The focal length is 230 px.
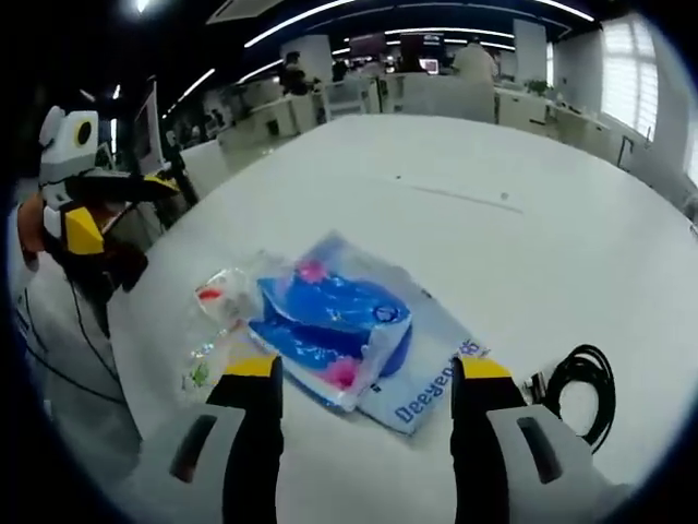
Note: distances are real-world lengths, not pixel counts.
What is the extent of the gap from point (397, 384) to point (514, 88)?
13.822 ft

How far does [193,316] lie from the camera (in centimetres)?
25.2

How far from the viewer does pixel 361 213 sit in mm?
348

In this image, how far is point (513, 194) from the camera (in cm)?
33.2

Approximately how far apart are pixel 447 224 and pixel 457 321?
6.07 inches

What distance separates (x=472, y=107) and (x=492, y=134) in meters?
0.38

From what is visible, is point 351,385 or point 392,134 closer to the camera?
point 351,385

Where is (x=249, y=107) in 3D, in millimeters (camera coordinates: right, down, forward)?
(-2506, -3333, 3958)

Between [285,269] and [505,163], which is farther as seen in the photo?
[505,163]

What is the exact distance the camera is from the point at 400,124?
697mm

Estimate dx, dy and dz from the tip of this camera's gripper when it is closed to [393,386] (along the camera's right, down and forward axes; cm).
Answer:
(1.4, 4.9, 3.5)

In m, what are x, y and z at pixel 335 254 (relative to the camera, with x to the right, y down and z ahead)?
(-0.029, -0.001, 0.266)

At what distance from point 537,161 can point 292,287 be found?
0.62 metres

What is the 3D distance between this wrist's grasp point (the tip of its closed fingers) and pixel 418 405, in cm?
6.5

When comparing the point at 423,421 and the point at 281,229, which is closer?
the point at 423,421

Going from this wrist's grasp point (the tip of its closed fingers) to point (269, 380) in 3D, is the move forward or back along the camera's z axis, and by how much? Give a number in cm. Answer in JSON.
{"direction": "back", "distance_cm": 4.9}

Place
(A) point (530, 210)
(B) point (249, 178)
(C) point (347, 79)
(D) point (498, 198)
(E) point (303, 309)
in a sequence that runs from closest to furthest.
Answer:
1. (E) point (303, 309)
2. (A) point (530, 210)
3. (D) point (498, 198)
4. (B) point (249, 178)
5. (C) point (347, 79)

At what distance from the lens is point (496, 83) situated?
2402 millimetres

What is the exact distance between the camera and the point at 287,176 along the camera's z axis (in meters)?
0.51

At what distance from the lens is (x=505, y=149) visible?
48.3 cm

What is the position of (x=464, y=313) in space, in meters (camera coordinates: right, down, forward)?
(0.102, 0.057, 0.207)

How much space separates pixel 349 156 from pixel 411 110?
661 millimetres

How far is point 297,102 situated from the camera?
2852 mm

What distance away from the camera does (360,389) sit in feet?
0.51

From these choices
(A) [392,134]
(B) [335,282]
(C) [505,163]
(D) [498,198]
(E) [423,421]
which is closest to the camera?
(E) [423,421]

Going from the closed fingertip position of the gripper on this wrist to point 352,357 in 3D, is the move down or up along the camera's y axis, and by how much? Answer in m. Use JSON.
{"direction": "down", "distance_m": 0.025}

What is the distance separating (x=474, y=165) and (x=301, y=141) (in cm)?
58.0
